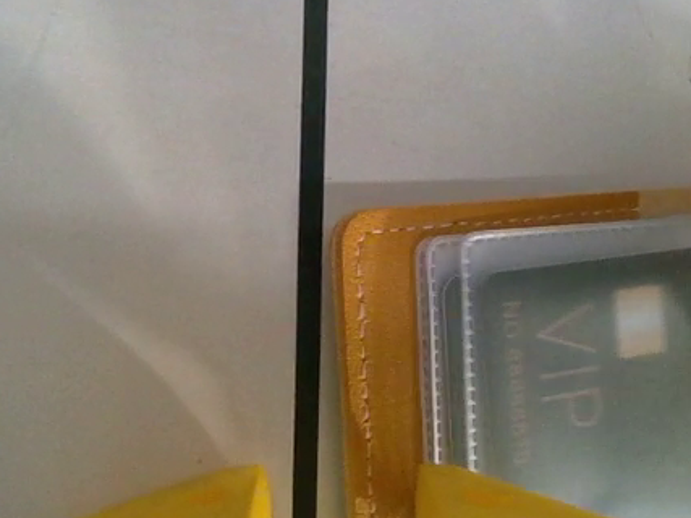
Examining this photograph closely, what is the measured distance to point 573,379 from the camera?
0.103 meters

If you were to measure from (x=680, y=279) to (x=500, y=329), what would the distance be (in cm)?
4.0

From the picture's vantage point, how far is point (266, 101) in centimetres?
9.3

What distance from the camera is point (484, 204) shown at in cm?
10.7

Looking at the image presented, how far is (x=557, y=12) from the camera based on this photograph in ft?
0.376

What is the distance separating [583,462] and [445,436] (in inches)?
1.06

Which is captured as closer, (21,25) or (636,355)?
(21,25)

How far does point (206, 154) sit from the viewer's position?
0.089 m

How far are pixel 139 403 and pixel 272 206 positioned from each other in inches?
1.31

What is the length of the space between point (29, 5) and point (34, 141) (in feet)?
0.057

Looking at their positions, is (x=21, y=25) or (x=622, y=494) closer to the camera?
(x=21, y=25)

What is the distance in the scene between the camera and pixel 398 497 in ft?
0.309

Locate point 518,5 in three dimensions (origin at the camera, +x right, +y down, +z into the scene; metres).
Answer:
(0.030, -0.044, 0.111)

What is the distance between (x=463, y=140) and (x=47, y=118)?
0.063 m

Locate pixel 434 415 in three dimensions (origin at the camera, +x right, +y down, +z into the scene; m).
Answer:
(0.013, 0.023, 0.094)

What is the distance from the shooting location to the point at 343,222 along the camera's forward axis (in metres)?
0.096

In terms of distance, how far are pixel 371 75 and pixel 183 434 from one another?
0.198ft

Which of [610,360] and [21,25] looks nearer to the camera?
[21,25]

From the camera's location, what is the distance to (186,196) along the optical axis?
0.290 ft

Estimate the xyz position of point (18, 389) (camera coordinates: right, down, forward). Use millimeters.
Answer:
(-42, 17, 80)

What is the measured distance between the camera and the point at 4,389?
0.079 m
